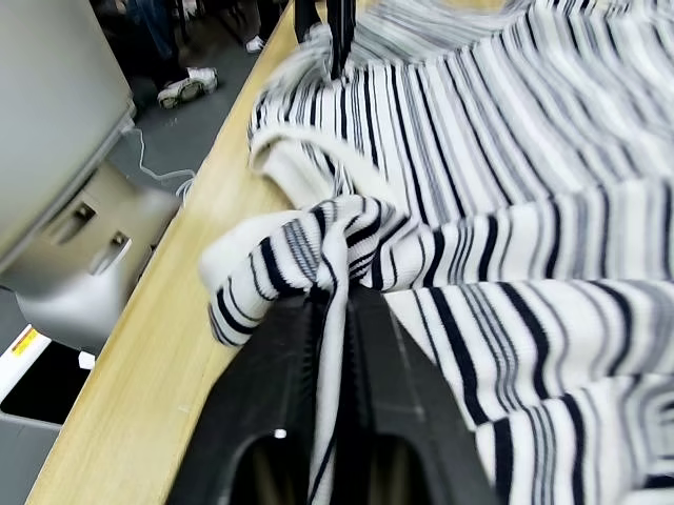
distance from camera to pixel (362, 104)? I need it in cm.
Roughly 20 cm
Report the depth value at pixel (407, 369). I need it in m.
Roughly 0.06 m
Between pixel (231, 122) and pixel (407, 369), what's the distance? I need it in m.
Roughly 0.24 m
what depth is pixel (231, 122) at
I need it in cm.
Roughly 24 cm
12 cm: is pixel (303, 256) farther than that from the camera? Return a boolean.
False
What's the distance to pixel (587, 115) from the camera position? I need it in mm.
Roughly 161 mm
